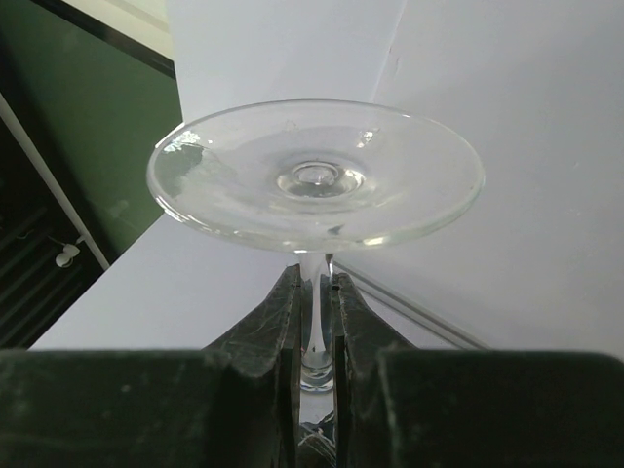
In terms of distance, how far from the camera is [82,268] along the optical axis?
2.412m

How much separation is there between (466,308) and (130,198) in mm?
1443

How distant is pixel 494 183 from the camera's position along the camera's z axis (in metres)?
0.542

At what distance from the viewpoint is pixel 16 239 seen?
1.973 meters

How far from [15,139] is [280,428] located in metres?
2.080

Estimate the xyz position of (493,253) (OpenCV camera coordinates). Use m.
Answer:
(0.280, 0.031, 0.638)

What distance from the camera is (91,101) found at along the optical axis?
133.3 centimetres

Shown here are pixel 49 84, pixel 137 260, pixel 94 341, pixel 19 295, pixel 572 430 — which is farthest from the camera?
pixel 19 295

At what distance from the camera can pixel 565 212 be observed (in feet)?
1.684

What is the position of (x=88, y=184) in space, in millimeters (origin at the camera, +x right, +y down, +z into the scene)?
(-986, -218, 1886)

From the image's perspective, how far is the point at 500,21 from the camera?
40.1 centimetres

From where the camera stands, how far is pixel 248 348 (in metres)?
0.082

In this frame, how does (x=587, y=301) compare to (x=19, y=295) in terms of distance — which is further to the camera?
(x=19, y=295)

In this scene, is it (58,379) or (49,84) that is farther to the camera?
(49,84)

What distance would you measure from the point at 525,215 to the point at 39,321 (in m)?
2.546

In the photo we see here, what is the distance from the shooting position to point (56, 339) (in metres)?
0.761

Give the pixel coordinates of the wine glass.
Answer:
[316, 175]

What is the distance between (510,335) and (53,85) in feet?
4.952
